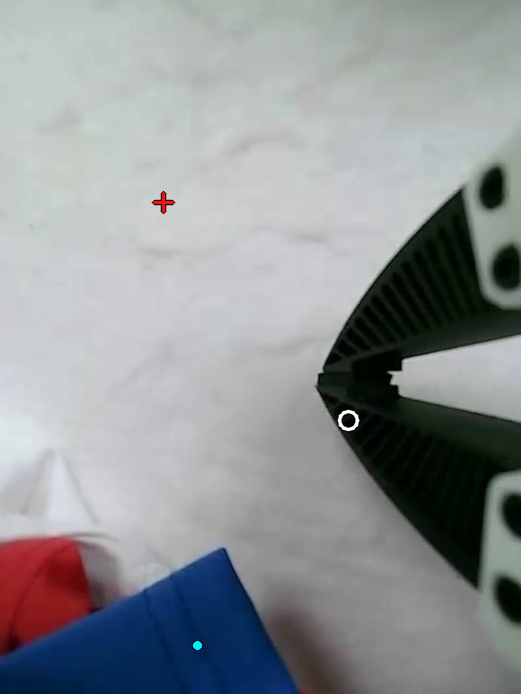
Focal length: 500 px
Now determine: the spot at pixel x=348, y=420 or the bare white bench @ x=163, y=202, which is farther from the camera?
bare white bench @ x=163, y=202
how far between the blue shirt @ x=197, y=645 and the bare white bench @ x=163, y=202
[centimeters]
11
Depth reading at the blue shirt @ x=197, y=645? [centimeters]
9
